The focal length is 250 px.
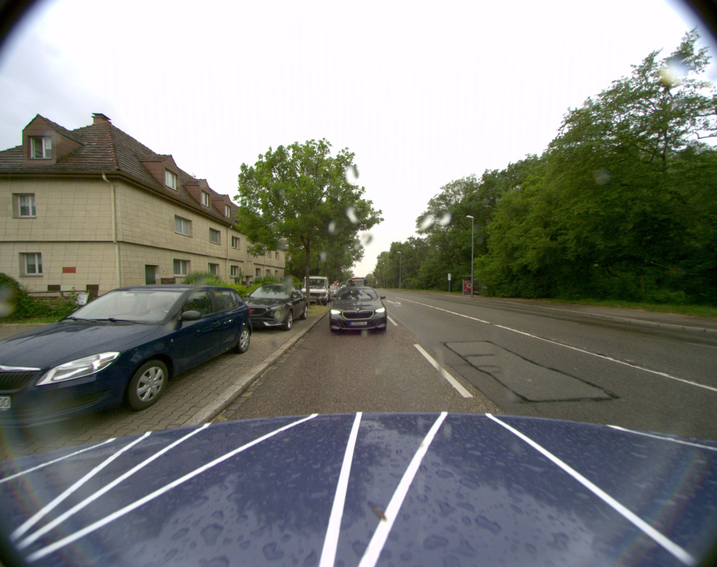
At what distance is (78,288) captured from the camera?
38.1ft

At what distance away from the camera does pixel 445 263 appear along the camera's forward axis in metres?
47.0

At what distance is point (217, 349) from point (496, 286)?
31448mm

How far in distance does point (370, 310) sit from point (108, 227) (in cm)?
1270

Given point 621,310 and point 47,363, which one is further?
point 621,310

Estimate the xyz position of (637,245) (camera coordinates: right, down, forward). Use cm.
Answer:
(1575, -230, 1428)

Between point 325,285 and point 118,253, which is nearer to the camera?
point 118,253

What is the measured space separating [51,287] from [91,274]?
186 centimetres

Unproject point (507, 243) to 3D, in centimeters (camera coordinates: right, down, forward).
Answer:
(1490, -434, 2545)

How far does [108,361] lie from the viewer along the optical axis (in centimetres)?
268

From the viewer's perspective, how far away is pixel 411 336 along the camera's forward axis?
7.78 meters

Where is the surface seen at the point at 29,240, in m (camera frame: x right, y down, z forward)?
(-14.81, -2.04, 11.29)

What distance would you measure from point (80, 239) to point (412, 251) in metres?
60.8

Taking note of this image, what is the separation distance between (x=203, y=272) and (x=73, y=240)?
7.04m

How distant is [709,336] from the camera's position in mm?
8222

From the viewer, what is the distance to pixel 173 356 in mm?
3382

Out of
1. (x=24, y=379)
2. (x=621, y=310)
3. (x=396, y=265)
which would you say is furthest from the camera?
(x=396, y=265)

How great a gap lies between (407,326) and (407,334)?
65.2 inches

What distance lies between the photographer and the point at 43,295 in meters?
10.3

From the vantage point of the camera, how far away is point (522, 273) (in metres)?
25.4

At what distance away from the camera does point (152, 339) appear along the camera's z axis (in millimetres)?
3219

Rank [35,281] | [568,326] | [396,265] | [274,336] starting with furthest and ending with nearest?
[396,265] > [35,281] > [568,326] > [274,336]

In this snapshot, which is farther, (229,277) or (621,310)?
(229,277)
